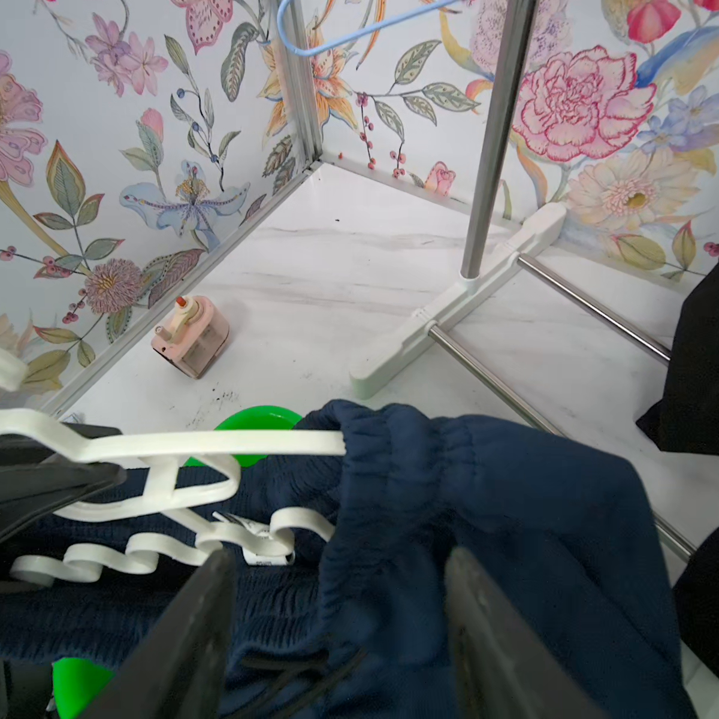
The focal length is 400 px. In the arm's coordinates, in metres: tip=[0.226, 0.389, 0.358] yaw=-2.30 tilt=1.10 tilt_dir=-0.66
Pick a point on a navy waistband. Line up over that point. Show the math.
Navy waistband: at (399, 461)
Where the gripper would land: (386, 637)
Offset right in the image ≈ 0.016 m
Offset up in the image ≈ 0.032 m
Image right, in the arm's axes = (cos(yaw), sin(yaw)) = (cos(-2.30), sin(-2.30)) = (-0.666, -0.746)
Image up, in the arm's axes = (-sin(yaw), cos(yaw)) = (0.746, -0.666)
Move = offset right · image right + offset up · image up = 0.016 · (-0.666, -0.746) + 0.032 · (0.746, -0.666) = (0.013, -0.033) m
Goal = tip + move = (0.226, 0.389) + (0.013, -0.033) = (0.239, 0.356) m
Length of the move = √(0.013² + (-0.033)²) = 0.035 m
Lined up before moving (within 0.02 m)? 0.035 ≥ 0.02, so no
